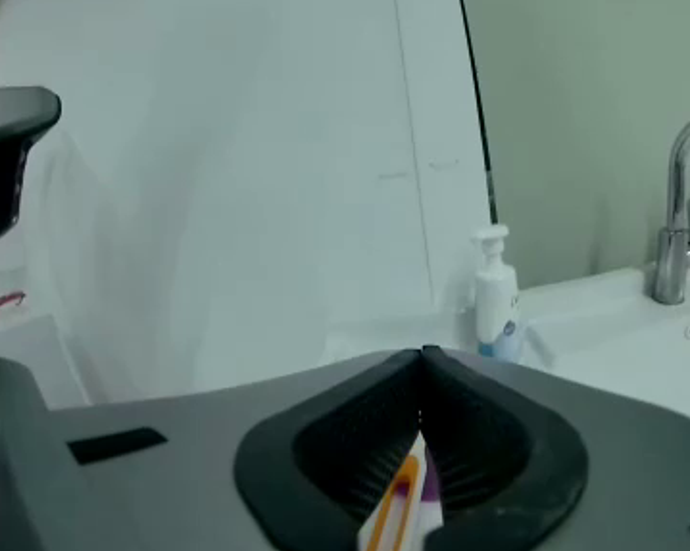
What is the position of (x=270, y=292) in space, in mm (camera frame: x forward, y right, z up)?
(481, -119, -29)

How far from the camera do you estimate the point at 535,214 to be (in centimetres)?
45.3

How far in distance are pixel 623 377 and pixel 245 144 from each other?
57.7 cm

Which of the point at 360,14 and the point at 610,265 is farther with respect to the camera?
the point at 610,265

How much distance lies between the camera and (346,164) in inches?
15.21

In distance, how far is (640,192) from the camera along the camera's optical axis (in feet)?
1.232

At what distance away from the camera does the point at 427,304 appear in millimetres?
413

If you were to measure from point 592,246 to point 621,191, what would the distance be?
133 millimetres

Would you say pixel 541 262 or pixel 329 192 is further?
pixel 541 262

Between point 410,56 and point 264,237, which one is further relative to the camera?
point 264,237

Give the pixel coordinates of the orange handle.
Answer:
[389, 528]

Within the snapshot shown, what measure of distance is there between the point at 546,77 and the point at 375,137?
1.243ft

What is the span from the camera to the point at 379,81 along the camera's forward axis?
13.31 inches

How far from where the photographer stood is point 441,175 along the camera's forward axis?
13.90 inches

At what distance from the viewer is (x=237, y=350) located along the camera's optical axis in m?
0.538

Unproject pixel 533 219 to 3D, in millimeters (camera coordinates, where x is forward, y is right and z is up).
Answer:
(458, 347, 92)

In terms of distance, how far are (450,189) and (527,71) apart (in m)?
0.326

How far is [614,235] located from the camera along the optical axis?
1.356ft
